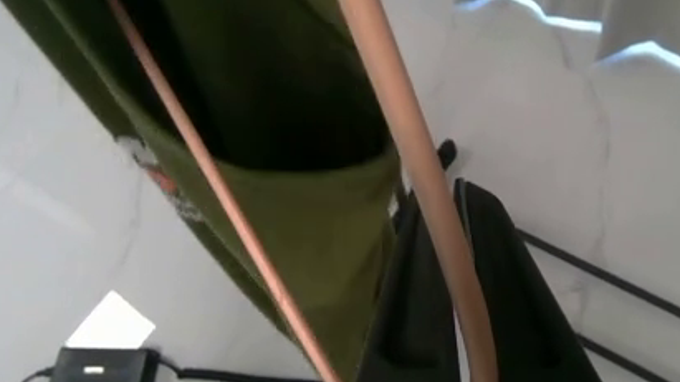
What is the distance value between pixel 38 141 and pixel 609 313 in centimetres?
144.8

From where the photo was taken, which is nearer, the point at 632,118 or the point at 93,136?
the point at 632,118

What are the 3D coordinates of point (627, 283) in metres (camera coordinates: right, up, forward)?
(0.571, -0.183, 0.991)

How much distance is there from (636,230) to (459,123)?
468 mm

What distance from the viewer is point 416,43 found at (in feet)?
4.64

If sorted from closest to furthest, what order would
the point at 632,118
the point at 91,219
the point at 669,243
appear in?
the point at 669,243 < the point at 632,118 < the point at 91,219

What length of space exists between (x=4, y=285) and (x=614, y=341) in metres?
1.32

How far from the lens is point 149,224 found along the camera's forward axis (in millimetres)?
1303

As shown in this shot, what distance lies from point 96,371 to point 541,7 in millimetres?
1323

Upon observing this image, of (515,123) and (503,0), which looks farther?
(503,0)

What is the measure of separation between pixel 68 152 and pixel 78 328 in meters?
0.48

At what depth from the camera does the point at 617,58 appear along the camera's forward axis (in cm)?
124.5

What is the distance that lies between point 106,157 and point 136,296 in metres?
0.41

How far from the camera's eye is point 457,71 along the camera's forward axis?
1340 millimetres

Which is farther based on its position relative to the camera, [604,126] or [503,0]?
[503,0]

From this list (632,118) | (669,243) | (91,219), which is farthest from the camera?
(91,219)

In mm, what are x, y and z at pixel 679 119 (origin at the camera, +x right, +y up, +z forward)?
(774, 165, 1139)

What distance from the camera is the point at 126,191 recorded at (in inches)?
53.62

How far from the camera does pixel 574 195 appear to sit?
1.11m

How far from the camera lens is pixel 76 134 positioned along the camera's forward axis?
4.864 feet

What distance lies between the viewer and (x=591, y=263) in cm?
103.5

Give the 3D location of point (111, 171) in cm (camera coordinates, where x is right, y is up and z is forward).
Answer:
(-56.0, 4.8, 140.3)

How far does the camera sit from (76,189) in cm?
138.9
